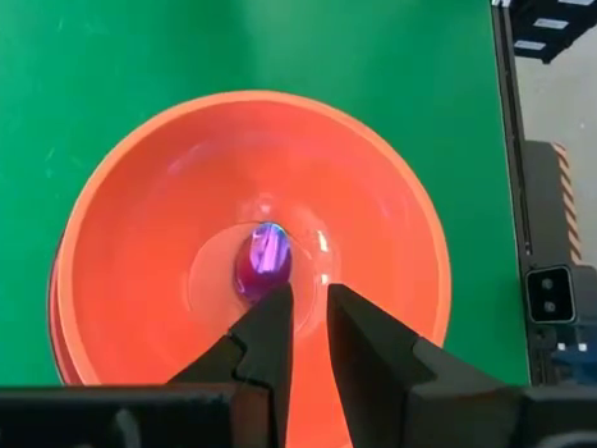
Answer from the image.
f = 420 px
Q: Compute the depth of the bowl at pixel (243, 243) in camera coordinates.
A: roughly 34.5 cm
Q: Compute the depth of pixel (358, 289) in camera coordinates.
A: roughly 31.7 cm
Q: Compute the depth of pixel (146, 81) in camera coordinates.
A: roughly 39.3 cm
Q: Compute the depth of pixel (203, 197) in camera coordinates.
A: roughly 32.5 cm
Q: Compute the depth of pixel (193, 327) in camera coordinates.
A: roughly 31.6 cm
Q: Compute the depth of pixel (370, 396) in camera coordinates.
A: roughly 7.4 cm
